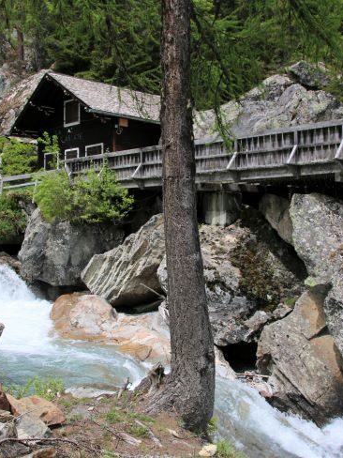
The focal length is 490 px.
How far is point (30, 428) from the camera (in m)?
5.137
